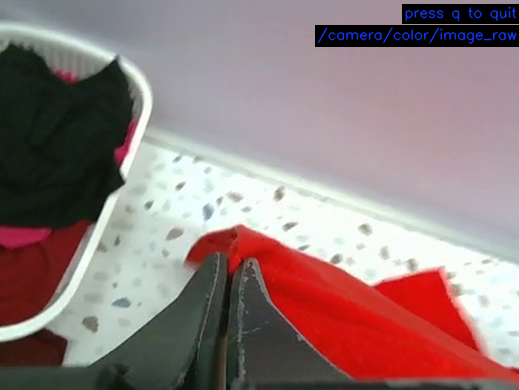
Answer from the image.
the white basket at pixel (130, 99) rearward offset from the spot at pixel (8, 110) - 10 centimetres.
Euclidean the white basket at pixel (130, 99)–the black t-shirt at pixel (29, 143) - 14 centimetres.
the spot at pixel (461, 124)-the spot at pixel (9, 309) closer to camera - The spot at pixel (9, 309).
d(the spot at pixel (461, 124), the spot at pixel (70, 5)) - 46 centimetres.
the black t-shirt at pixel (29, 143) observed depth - 51 centimetres.
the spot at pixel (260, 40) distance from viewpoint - 54 centimetres.
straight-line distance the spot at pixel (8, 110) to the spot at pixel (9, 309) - 20 centimetres.
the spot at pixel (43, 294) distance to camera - 49 centimetres.
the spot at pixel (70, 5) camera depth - 56 centimetres.
